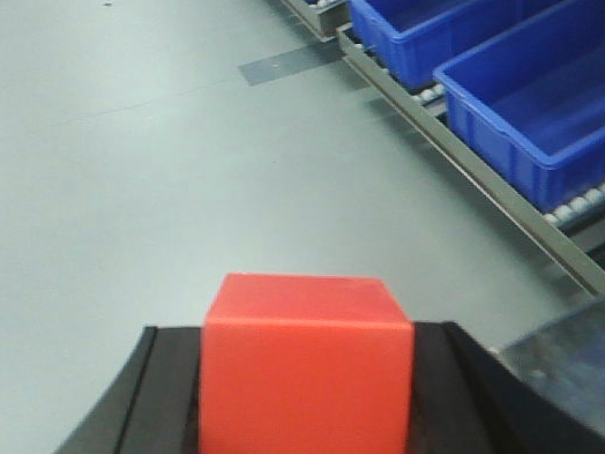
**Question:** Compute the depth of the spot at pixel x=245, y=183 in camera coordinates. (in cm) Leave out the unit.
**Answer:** 150.2

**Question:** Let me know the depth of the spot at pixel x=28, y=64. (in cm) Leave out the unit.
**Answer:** 200.8

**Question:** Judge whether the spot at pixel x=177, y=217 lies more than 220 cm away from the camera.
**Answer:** no

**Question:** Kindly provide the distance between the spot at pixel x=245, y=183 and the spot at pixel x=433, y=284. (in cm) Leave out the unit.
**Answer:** 56.0

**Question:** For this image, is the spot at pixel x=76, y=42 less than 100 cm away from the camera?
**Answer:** no

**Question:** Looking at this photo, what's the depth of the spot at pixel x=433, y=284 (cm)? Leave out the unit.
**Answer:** 124.2

